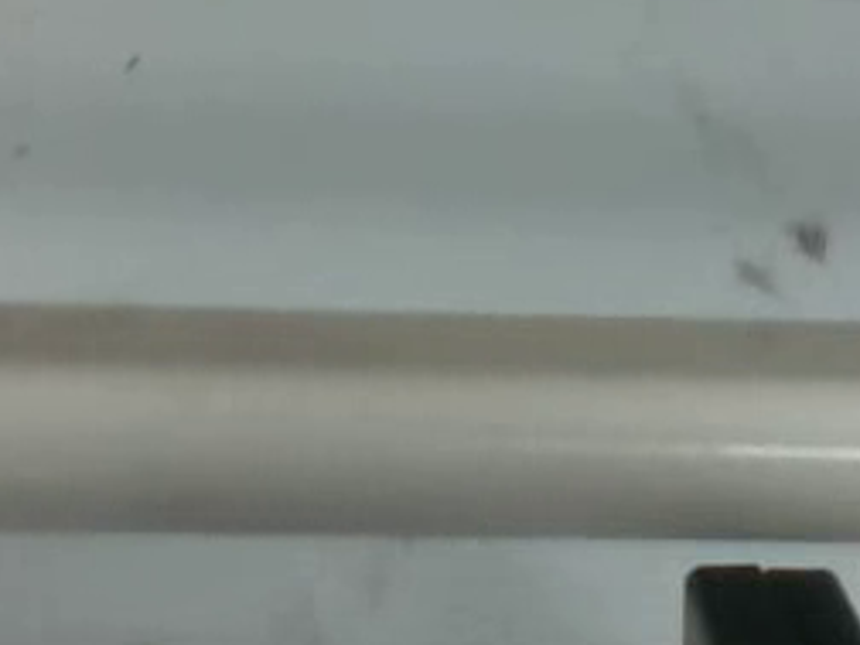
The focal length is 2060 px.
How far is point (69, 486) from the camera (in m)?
0.164
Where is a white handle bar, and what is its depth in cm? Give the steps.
Location: (185, 448)
Opposite edges: (421, 533), (424, 318)
Apparent span = √((424 - 421)² + (533 - 318)²) = 215 px
Physical span ≈ 1.8 cm
Depth = focal length · physical span / apparent span = 2060 · 1.8 / 215 = 17.2 cm
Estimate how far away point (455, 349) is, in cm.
16.8
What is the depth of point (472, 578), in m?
0.276
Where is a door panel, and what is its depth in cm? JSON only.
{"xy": [356, 145], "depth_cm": 30.7}
